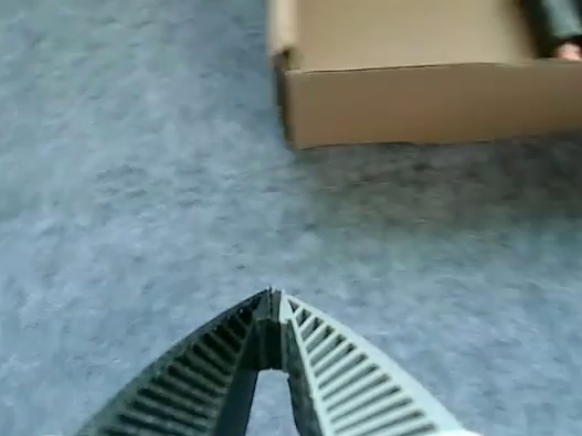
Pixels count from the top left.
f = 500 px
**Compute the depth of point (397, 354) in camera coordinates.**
19.9 centimeters

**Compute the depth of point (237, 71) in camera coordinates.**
25.1 centimeters

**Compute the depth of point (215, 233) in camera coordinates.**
22.0 centimeters

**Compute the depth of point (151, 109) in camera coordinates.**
24.8 centimeters

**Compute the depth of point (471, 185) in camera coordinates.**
21.8 centimeters

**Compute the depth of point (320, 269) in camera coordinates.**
21.2 centimeters

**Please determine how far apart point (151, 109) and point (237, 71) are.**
4.7 centimeters

